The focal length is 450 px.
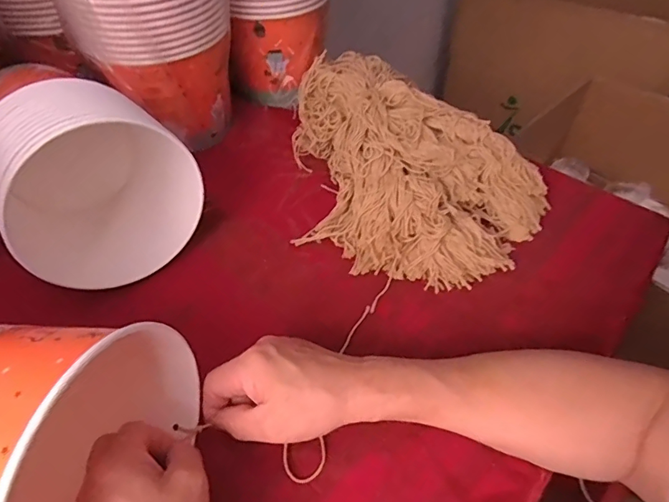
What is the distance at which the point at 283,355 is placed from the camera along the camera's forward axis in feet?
1.041

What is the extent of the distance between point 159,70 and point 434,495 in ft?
1.590

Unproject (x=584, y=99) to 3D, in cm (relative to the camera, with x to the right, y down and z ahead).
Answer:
(59.0, -35.6, 107.0)

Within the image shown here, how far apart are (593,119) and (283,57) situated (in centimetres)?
86.8

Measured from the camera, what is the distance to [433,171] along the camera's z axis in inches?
19.42

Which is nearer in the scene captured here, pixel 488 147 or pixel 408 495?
pixel 408 495

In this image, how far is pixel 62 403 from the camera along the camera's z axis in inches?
12.07

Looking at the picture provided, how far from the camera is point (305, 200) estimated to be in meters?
0.539

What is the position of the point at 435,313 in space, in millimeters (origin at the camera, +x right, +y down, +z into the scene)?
(96, 59, 429)

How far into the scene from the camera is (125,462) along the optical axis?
27.0 centimetres

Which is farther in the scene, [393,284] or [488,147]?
[488,147]

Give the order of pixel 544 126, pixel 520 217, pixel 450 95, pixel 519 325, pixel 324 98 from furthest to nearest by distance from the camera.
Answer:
pixel 450 95 > pixel 544 126 > pixel 324 98 > pixel 520 217 > pixel 519 325

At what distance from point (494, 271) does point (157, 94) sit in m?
0.411

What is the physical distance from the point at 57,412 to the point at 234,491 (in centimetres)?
13.1

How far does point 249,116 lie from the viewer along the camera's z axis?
66.4 cm

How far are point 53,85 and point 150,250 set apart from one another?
0.564ft

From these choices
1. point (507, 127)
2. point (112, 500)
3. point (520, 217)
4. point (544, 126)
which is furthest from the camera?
point (507, 127)

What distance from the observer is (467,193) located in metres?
0.498

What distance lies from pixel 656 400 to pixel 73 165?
0.564 meters

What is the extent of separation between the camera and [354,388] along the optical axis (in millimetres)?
308

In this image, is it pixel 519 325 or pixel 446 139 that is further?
pixel 446 139

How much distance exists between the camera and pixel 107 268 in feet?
1.446

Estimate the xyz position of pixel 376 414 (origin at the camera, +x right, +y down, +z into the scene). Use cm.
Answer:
(2.9, 11.3, 31.3)
